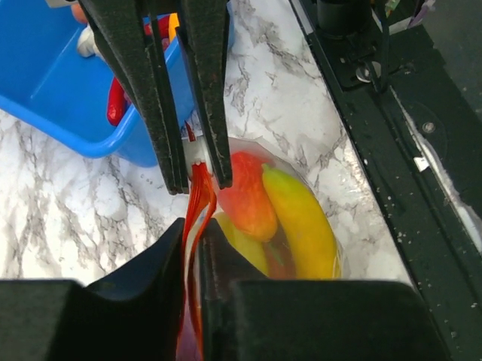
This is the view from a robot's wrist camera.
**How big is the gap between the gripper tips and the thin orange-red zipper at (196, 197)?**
36 millimetres

